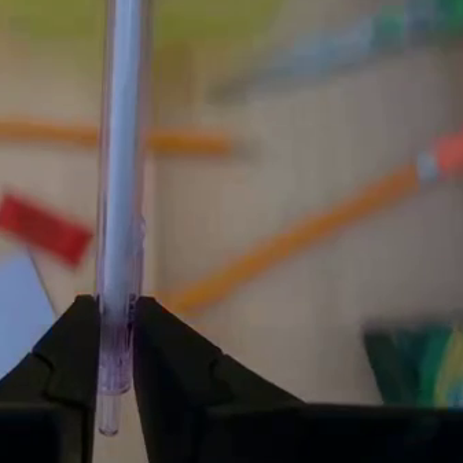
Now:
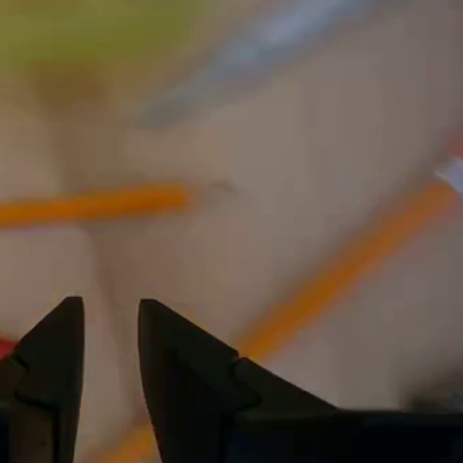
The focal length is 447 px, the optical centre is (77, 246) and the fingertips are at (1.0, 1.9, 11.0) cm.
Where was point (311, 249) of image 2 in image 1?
[311, 202]
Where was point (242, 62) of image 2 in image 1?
[301, 63]
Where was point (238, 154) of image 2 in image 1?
[274, 125]
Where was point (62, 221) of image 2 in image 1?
[141, 149]
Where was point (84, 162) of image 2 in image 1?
[168, 112]
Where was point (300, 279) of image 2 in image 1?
[299, 222]
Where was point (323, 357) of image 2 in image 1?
[307, 285]
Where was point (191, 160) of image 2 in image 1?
[241, 123]
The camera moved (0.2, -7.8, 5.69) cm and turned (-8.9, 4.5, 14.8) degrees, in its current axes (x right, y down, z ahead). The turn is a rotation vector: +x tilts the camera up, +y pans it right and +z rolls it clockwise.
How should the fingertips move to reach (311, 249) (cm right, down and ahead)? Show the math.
Same point in image 1: (311, 202)
Lens distortion: small
Without the rotation = (311, 202) rotated by (8.9, -4.5, -14.8) degrees = (248, 79)
Parallax in y = 79 - 249 = -170 px
Pixels from centre = 79 - 246 = -167 px
Depth = (focal length * move down - pixels from centre * move ahead) / parallax = (447 * (-7.8) - (-167) * 5.69) / (-170) = (-3486.6 - (-950.23)) / (-170) = -2536.37 / (-170) = 14.9 cm
Right of the camera = (x - centre x) * depth / focal length = (311 - 77) * 14.9 / 447 = 7.8 cm
Down from the camera = (y - centre y) * depth / focal length = (249 - 246) * 14.9 / 447 = 0.1 cm
From the fingertips = (right, down, depth) - fingertips = (7.8, 0.1, 14.9) - (1.0, 1.9, 11.0) = (6.8, -1.8, 3.9) cm
Between the fingers? no
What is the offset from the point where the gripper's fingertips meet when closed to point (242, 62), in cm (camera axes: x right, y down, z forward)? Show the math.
Same point in image 1: (301, 63)
Lens distortion: small
Without the rotation = (301, 63) rotated by (8.9, -4.5, -14.8) degrees = (211, -67)
Parallax in y = -67 - 62 = -129 px
Pixels from centre = -67 - 246 = -313 px
Depth = (focal length * move down - pixels from centre * move ahead) / parallax = (447 * (-7.8) - (-313) * 5.69) / (-129) = (-3486.6 - (-1780.97)) / (-129) = -1705.63 / (-129) = 13.2 cm
Right of the camera = (x - centre x) * depth / focal length = (242 - 77) * 13.2 / 447 = 4.9 cm
Down from the camera = (y - centre y) * depth / focal length = (62 - 246) * 13.2 / 447 = -5.4 cm
From the fingertips = (right, down, depth) - fingertips = (4.9, -5.4, 13.2) - (1.0, 1.9, 11.0) = (3.9, -7.3, 2.2) cm
Between the fingers? no
